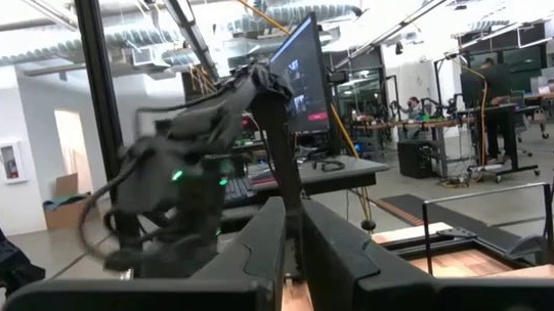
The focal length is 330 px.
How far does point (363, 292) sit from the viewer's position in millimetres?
61

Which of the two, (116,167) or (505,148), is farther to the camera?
(505,148)

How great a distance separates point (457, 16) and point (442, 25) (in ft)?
0.668

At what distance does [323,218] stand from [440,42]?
5.429 m

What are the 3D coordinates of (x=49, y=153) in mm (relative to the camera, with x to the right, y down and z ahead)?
(-3201, -22, 4513)

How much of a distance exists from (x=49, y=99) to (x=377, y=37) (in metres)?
4.770

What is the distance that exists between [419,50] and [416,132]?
1.345 metres

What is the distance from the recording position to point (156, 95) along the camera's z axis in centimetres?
487.9

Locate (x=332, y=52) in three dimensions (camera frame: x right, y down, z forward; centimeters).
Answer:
(81.1, -151.8, 490.1)

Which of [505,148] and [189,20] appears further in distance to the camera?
[505,148]

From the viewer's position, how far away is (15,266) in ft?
2.128

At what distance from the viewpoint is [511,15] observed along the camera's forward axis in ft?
15.188

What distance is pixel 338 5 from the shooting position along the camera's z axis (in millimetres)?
3987

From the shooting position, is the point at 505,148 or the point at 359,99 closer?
the point at 505,148

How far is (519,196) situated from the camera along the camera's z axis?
3068mm

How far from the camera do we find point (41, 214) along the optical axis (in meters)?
4.332

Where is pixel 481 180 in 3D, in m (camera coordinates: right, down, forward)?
(2.216, 0.270, 3.656)

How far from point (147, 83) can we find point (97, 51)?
460.6 centimetres

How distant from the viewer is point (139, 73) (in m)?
4.814

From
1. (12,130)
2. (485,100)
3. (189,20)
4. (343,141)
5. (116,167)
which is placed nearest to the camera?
(116,167)

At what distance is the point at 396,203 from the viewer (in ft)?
11.035

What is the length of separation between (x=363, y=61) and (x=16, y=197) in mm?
5226

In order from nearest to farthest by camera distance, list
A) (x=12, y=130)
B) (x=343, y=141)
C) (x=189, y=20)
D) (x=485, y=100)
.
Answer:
1. (x=343, y=141)
2. (x=189, y=20)
3. (x=485, y=100)
4. (x=12, y=130)
